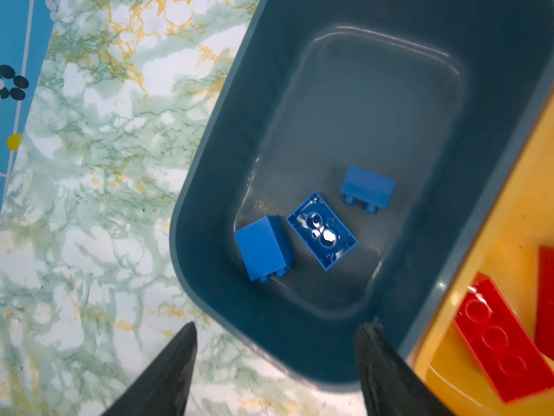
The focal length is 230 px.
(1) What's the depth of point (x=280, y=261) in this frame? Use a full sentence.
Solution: Seen from the camera, point (x=280, y=261) lies at a depth of 17.6 cm.
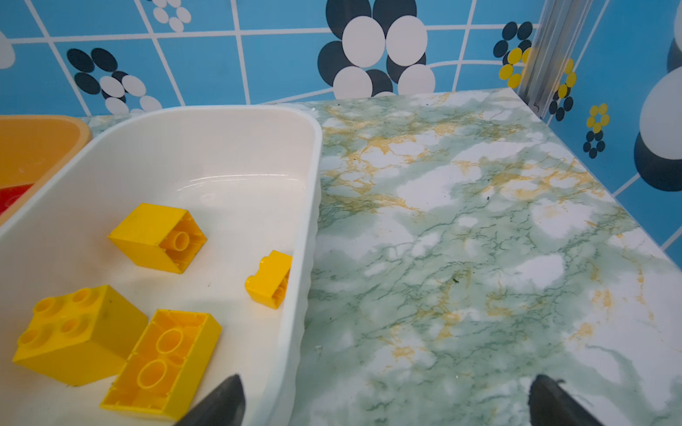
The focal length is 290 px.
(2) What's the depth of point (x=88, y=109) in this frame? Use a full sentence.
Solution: Seen from the camera, point (x=88, y=109) lies at a depth of 44.5 cm.
